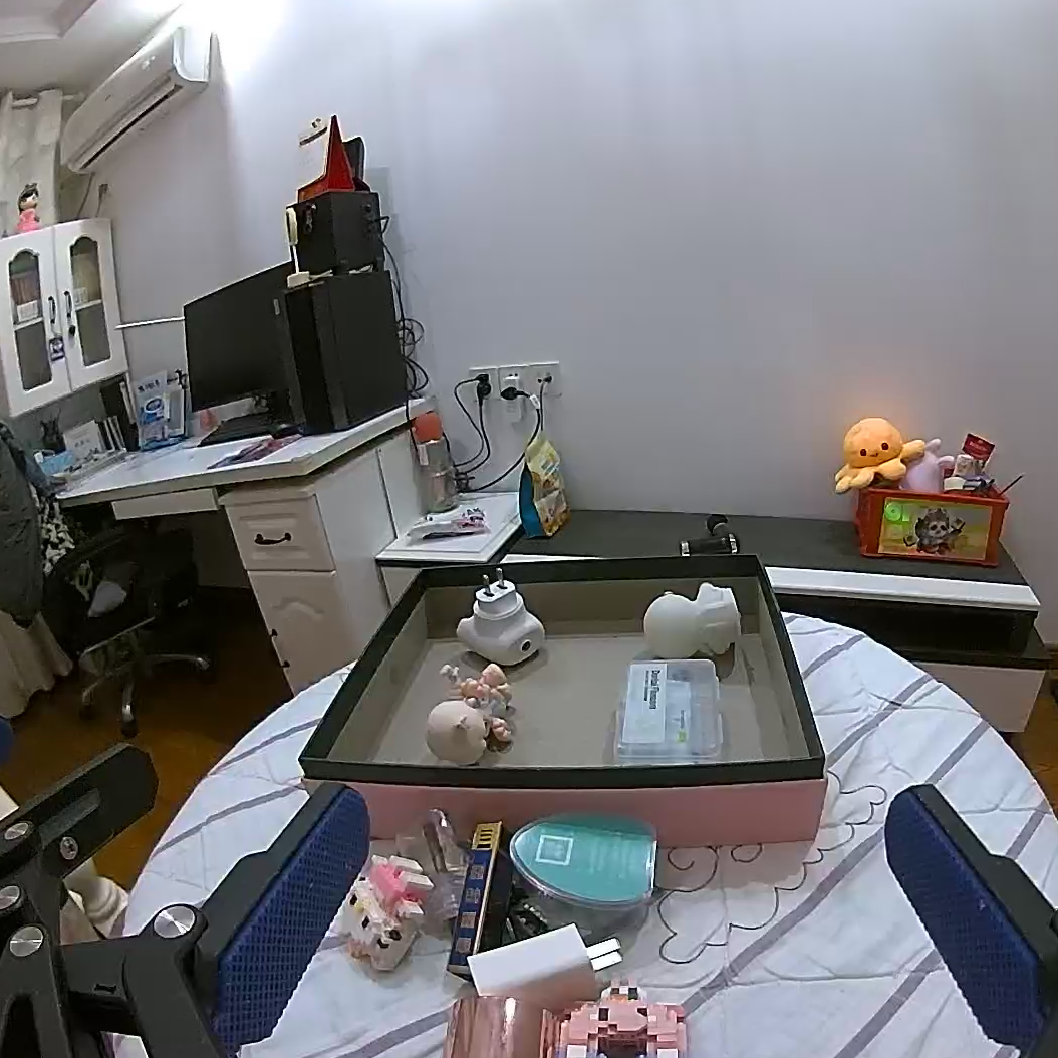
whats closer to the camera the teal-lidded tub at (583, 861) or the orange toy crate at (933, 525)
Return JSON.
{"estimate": "teal-lidded tub"}
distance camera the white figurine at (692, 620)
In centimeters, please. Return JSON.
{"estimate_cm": 43.3}
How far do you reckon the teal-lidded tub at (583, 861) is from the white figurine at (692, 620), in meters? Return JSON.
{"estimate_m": 0.206}
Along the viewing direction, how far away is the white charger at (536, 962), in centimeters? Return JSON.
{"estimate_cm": 22.3}
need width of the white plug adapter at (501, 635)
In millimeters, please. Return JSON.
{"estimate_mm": 56}
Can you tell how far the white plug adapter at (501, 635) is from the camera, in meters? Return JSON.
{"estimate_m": 0.454}
